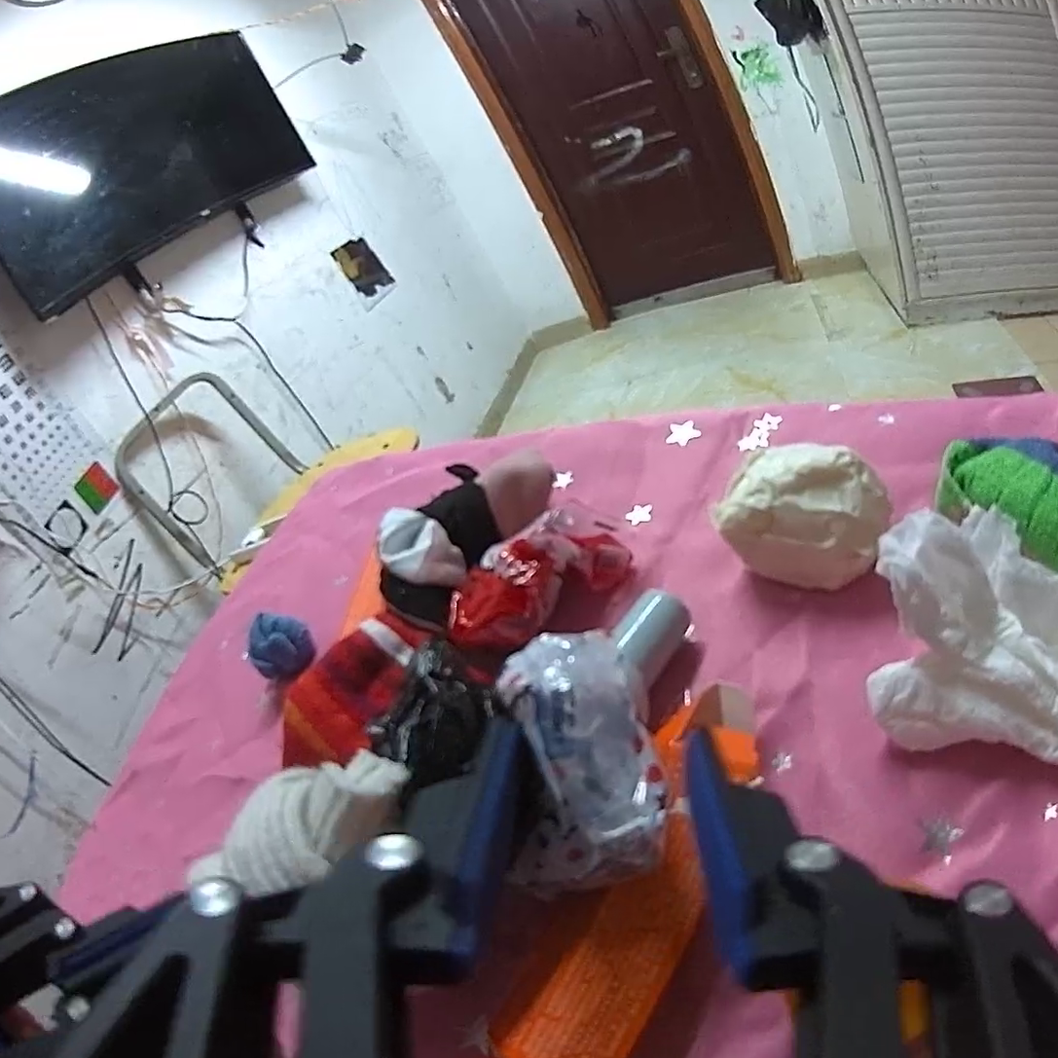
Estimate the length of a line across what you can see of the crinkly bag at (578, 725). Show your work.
True span ≈ 5.5 cm
Edges: (569, 634), (594, 888)
Apparent span = √((594 - 569)² + (888 - 634)²) = 255 px
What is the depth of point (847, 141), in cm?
135.3
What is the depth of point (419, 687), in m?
0.145
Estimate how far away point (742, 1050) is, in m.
0.104
